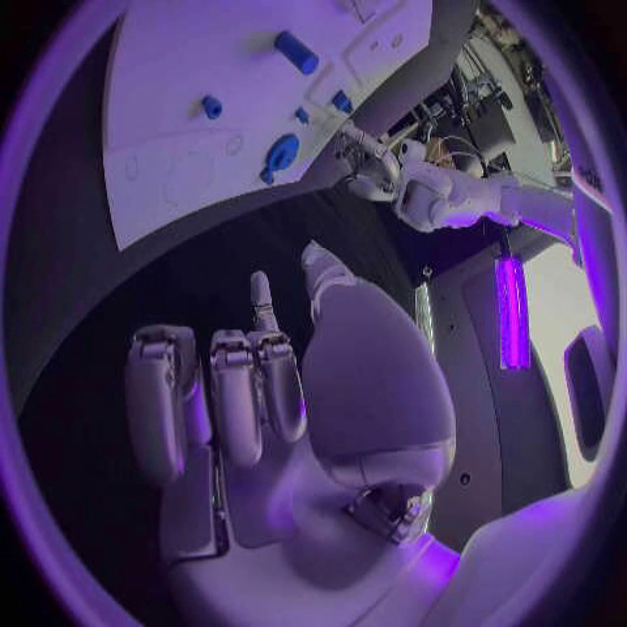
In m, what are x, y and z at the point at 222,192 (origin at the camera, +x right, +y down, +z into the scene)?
(-0.129, -0.144, 0.222)

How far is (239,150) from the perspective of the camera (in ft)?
0.58

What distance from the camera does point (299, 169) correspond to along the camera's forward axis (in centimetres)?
34.9

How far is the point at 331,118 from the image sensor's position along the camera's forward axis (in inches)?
9.48

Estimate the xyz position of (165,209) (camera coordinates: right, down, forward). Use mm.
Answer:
(-168, -97, 152)

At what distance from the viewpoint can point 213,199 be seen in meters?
0.22

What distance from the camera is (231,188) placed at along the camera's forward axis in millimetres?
231

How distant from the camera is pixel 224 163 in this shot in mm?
176

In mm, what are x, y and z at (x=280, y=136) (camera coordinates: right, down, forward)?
(-42, -207, 207)

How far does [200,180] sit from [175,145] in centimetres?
6.5

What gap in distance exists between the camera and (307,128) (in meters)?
0.23

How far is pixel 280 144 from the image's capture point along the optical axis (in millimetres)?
212

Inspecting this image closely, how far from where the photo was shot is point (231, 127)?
5.40 inches

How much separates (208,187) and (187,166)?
0.05 m
